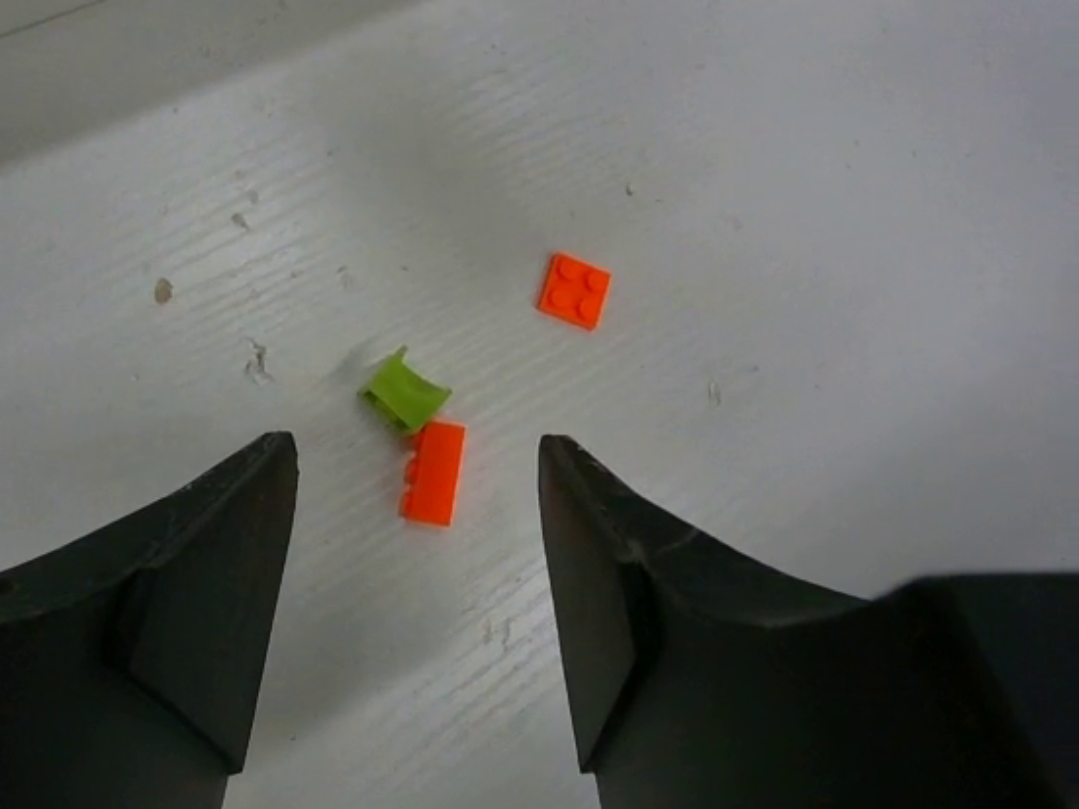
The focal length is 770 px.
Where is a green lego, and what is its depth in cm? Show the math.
Pixel: (406, 400)
Opposite edges: (378, 367), (432, 418)
Apparent size = √((432 - 378)² + (418 - 367)²) = 74 px
True size ≈ 1.8 cm
Distance = focal length × true size / apparent size = 770 × 1.8 / 74 = 18.7 cm
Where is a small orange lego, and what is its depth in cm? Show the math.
Pixel: (576, 286)
Opposite edges: (545, 279), (603, 302)
Apparent size = √((603 - 545)² + (302 - 279)²) = 62 px
True size ≈ 1.6 cm
Distance = focal length × true size / apparent size = 770 × 1.6 / 62 = 19.9 cm
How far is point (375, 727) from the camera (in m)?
0.175
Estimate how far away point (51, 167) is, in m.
0.174
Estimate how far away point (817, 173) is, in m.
0.225
